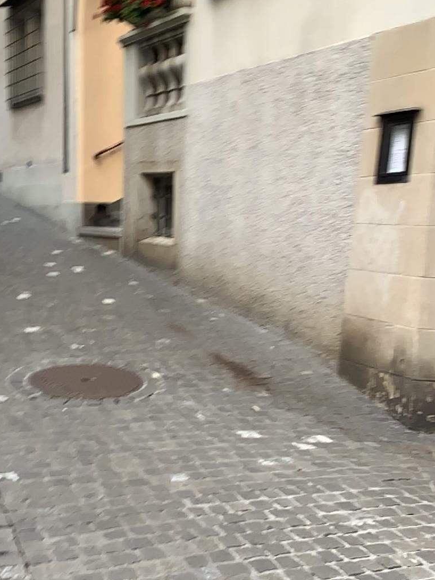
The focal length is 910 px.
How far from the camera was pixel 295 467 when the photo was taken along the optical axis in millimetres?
4316

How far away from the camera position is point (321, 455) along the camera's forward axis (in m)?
4.56

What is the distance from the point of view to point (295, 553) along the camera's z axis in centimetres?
334

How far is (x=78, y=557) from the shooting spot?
321cm

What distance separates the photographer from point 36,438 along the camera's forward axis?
4.47 meters

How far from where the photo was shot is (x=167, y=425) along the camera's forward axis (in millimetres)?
4816

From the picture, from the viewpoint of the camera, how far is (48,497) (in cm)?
374
